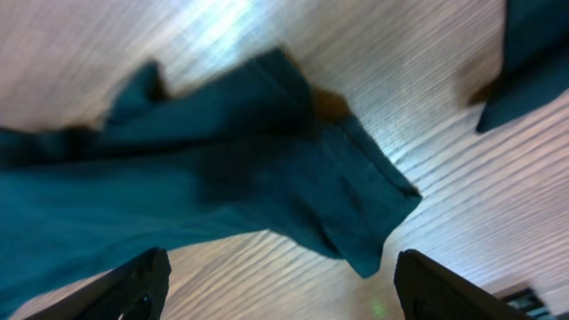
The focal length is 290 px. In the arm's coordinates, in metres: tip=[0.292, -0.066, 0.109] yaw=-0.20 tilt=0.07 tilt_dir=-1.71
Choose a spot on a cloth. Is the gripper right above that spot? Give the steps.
Cloth: pixel (218, 164)
Spot straight below the gripper: (282, 127)
Offset right in the image ≈ -0.046 m
Offset up in the image ≈ -0.025 m
Image right, in the arm's axes = (cos(yaw), sin(yaw)) = (cos(-0.20), sin(-0.20)) = (0.980, -0.199)
Image up, in the arm's axes = (-sin(yaw), cos(yaw)) = (0.199, 0.980)
Move = offset right × image right + offset up × image up = -0.046 × (0.980, -0.199) + (-0.025) × (0.199, 0.980) = (-0.050, -0.015) m
New position = tip + move = (0.292, -0.066) + (-0.050, -0.015) = (0.242, -0.081) m
Distance to move = √((-0.050)² + (-0.015)²) = 0.052 m
Lined up (within 0.02 m)? 0.052 ≥ 0.02, so no
